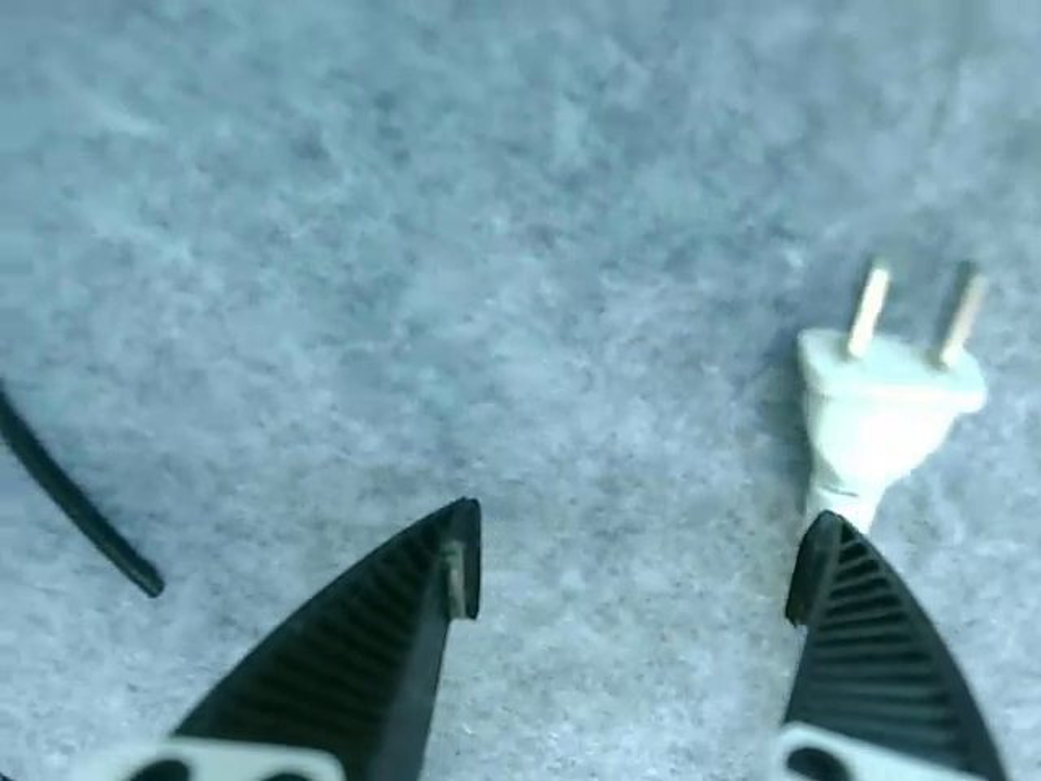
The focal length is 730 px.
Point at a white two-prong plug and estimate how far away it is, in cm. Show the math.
Pixel: (885, 407)
Edges: (803, 397), (987, 394)
Size in the image = √((987 − 803)² + (397 − 394)²) = 184 px
Actual size ≈ 2.7 cm
Distance from the camera = focal length × actual size ÷ size in the image = 730 × 2.7 ÷ 184 = 10.7 cm
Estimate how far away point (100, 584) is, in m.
0.140
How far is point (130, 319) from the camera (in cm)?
11.0
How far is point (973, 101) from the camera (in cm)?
9.2
